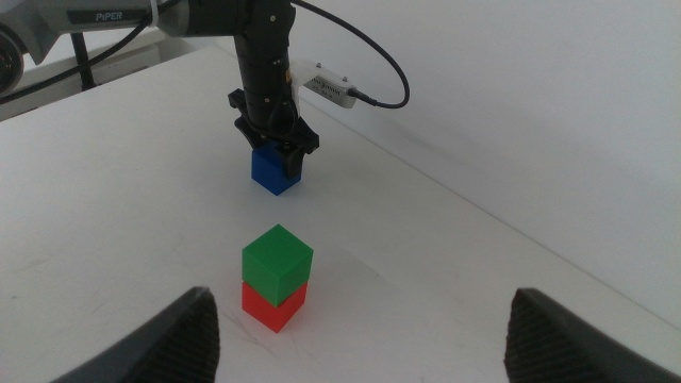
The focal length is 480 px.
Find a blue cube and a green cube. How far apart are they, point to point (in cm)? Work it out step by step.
Blue cube: at (268, 175), depth ≈ 64.7 cm
Green cube: at (278, 255), depth ≈ 46.5 cm
Offset in the image plane ≈ 9.2 cm
Depth offset = 64.7 - 46.5 = 18.2 cm
Straight-line distance = √(offset in the image plane² + depth offset²) = √(9.2² + 18.2²) = 20.4 cm
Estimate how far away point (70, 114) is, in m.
0.714
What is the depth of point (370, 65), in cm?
70.4
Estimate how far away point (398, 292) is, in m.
0.585
